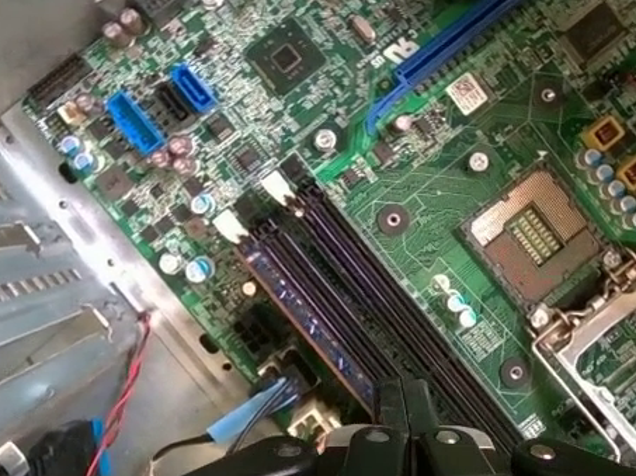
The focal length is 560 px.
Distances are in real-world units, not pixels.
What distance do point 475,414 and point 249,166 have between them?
12.4 centimetres

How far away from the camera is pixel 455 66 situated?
0.202m

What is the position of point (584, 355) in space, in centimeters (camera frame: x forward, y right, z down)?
(20.7, 10.3, 4.5)

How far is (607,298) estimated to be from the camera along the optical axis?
0.199 m

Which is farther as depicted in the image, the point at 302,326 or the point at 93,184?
the point at 93,184

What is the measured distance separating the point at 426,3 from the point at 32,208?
164 mm

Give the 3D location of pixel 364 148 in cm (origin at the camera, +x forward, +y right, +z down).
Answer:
(20.5, 1.7, -3.3)

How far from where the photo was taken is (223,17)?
204 mm

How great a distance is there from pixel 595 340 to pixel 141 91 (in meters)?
0.195

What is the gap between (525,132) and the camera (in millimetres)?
203

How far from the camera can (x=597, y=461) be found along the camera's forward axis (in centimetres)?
9.8

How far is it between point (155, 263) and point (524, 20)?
16.5 cm

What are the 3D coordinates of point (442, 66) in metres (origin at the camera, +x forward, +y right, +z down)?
(0.202, 0.046, -0.064)

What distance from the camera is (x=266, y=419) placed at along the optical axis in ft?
0.623

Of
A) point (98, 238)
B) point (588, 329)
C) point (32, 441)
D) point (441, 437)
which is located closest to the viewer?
point (441, 437)

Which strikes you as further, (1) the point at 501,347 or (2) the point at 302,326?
(1) the point at 501,347

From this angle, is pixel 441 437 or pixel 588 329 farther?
pixel 588 329

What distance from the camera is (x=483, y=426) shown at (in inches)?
7.97

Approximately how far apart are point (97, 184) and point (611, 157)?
19.1 centimetres

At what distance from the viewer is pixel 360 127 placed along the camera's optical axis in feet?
0.671

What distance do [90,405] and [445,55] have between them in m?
0.182

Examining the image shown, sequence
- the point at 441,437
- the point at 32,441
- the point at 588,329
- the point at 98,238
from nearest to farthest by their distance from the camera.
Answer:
the point at 441,437
the point at 32,441
the point at 588,329
the point at 98,238

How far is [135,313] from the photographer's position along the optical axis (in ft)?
0.725
